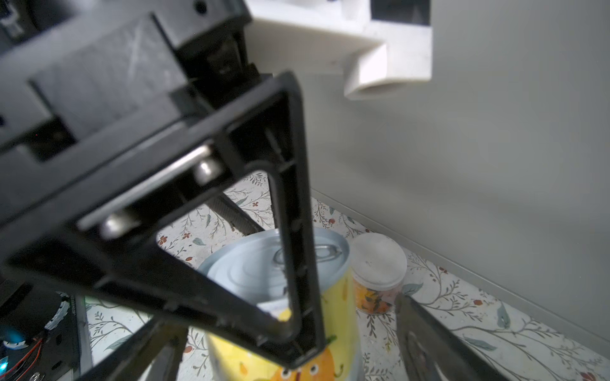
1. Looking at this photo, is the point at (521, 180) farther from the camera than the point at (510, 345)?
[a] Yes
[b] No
b
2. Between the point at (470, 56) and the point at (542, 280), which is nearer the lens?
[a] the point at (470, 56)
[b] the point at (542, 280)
a
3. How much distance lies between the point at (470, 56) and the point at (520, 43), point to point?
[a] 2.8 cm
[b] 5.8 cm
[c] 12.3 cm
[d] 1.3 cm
a
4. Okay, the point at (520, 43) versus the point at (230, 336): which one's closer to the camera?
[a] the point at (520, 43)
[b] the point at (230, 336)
b
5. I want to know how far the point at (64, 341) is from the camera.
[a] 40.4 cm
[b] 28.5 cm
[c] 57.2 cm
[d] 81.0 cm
b
